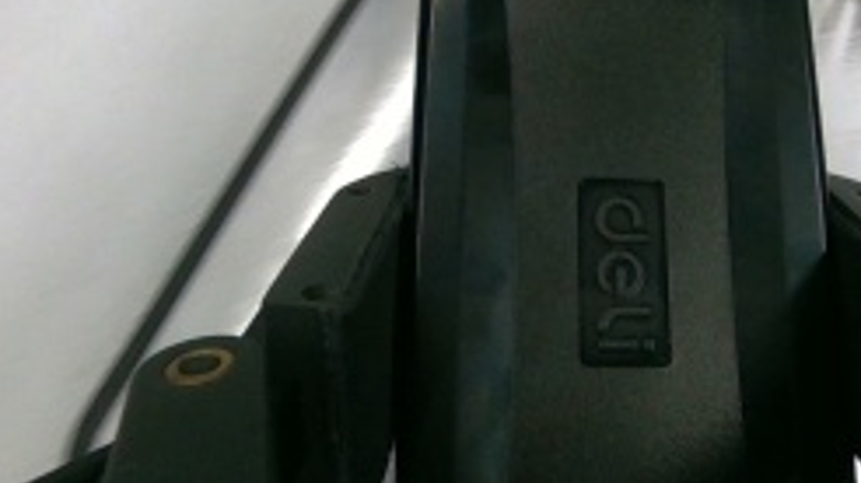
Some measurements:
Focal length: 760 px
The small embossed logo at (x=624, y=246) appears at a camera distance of 8 centimeters.
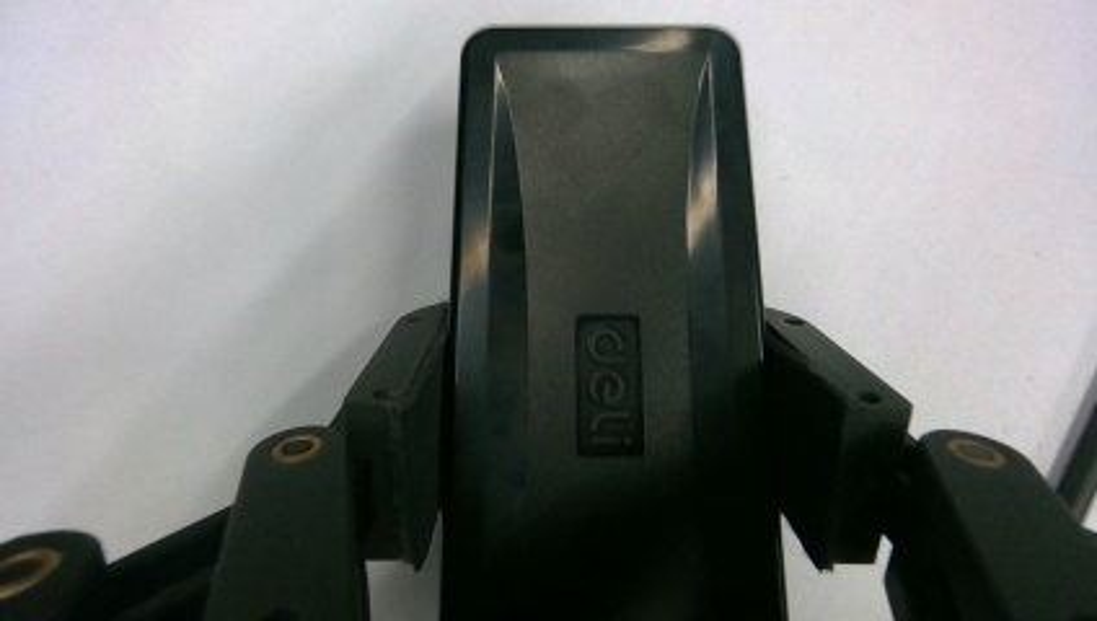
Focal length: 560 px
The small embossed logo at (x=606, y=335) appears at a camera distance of 8 centimeters.
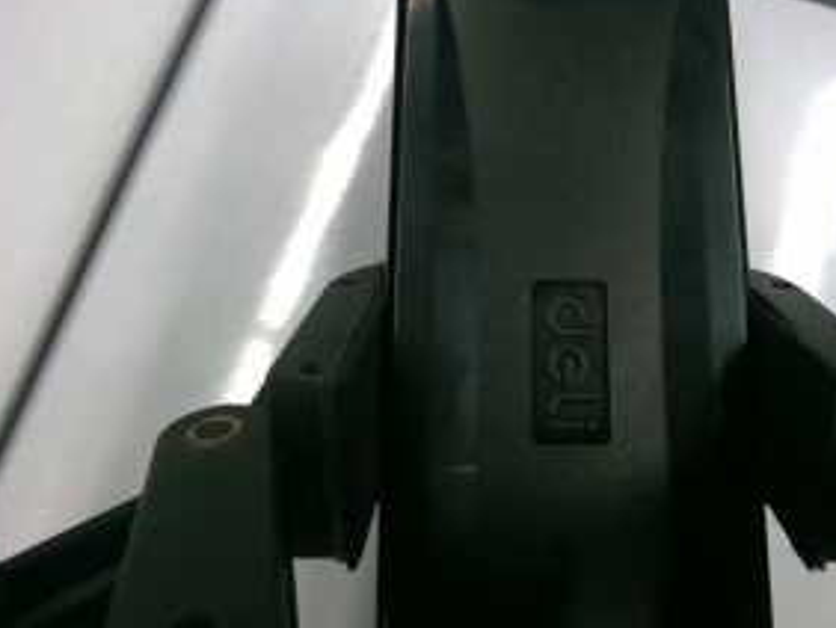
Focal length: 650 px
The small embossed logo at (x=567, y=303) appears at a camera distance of 8 centimeters.
